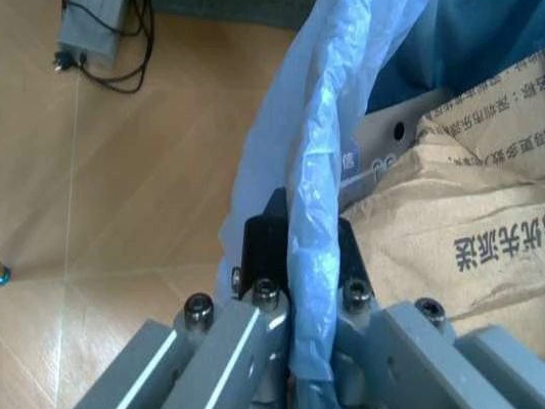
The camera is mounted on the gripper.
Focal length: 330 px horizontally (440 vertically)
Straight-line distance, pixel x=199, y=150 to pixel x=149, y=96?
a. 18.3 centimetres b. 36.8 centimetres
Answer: a
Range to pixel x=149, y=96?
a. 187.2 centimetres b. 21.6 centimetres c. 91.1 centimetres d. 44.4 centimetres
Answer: c
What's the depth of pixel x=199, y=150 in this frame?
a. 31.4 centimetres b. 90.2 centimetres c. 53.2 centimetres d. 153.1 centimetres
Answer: b
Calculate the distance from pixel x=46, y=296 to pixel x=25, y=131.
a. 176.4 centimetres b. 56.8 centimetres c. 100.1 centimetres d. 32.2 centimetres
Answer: d
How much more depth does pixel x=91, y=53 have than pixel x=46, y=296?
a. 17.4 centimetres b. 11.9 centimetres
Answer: a
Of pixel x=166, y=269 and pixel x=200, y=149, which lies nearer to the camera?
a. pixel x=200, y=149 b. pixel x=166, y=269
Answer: b
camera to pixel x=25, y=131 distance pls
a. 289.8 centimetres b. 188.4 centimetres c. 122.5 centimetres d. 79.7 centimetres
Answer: d
